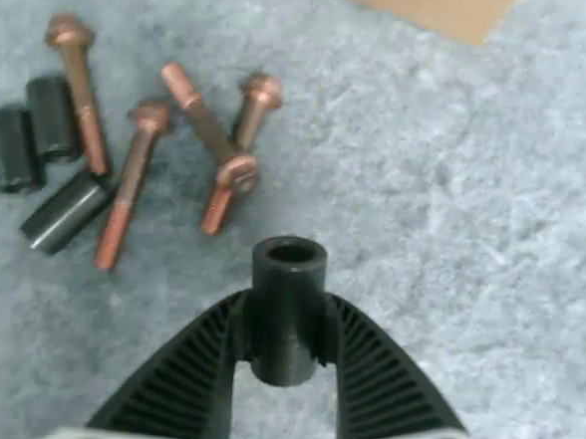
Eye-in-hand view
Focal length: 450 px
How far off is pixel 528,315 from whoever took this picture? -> 18.9 cm
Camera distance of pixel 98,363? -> 18.6 cm
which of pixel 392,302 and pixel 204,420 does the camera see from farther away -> pixel 392,302
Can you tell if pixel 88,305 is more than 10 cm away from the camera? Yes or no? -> yes
